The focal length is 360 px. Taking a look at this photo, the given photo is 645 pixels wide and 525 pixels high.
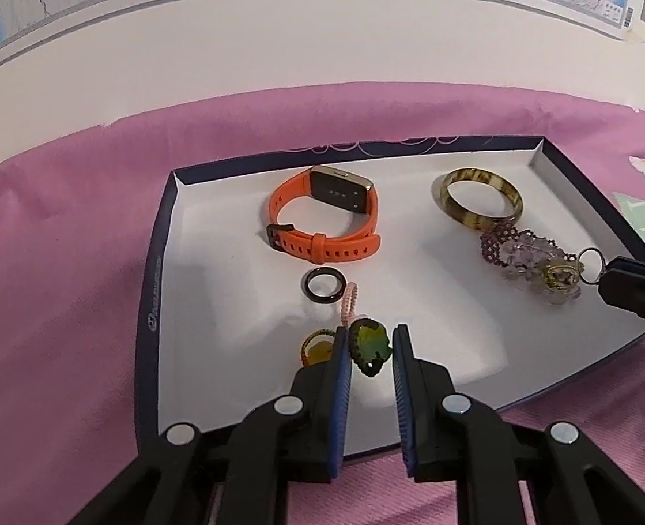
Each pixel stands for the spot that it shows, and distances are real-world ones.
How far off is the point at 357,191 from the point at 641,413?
223 mm

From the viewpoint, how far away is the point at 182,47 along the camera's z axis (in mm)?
240

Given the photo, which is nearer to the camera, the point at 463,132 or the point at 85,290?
the point at 85,290

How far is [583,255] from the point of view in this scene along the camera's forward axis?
0.203 meters

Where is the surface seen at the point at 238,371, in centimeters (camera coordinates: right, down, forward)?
(-4.1, 5.2, 16.2)

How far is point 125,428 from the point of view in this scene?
140mm

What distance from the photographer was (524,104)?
304 millimetres

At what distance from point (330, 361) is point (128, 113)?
295 millimetres

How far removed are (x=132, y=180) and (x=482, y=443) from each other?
31.0 centimetres

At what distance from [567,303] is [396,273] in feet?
0.361

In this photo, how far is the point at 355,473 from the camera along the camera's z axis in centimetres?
13.0

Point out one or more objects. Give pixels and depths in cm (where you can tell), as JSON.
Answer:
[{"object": "black ring", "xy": [321, 296]}, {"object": "amber bangle", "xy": [475, 218]}, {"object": "orange watch", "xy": [325, 215], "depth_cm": 22.9}, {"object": "purple beaded charm", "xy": [533, 267], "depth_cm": 18.9}, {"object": "green pendant", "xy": [369, 347], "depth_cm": 12.4}]

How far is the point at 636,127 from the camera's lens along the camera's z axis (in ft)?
1.097

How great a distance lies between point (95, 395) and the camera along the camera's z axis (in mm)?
150

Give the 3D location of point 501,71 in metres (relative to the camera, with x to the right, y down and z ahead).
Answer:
(0.181, -0.199, 0.296)

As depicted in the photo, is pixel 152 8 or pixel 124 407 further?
pixel 152 8

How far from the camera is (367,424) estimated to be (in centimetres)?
14.5

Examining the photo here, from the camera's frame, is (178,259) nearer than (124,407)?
No
